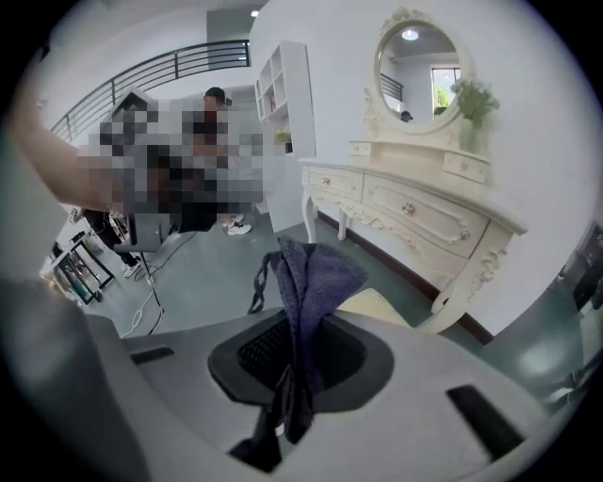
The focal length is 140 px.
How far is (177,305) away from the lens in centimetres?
83.8

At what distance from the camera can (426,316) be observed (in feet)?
2.10

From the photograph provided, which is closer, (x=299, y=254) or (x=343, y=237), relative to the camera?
(x=299, y=254)

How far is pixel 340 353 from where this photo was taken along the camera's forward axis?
6.7 centimetres

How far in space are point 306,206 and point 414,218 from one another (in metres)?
0.69

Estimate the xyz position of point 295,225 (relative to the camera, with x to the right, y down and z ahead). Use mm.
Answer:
(-92, -129, 1660)

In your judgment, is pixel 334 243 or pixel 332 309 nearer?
pixel 332 309

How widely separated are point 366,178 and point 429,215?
0.25 metres

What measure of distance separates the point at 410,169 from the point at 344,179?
0.37 meters

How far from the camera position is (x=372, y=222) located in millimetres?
511

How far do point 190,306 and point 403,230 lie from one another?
4.506 feet

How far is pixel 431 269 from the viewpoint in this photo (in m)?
0.33

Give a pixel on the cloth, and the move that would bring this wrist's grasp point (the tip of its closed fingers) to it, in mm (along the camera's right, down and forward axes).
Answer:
(316, 273), offset (16, -26, -8)

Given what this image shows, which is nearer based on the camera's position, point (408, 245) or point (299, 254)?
point (299, 254)

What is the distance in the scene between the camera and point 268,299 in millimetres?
911

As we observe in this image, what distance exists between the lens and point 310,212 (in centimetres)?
99.0

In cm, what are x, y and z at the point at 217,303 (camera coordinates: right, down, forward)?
(-62.7, 49.2, 88.4)

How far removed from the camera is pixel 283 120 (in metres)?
1.48
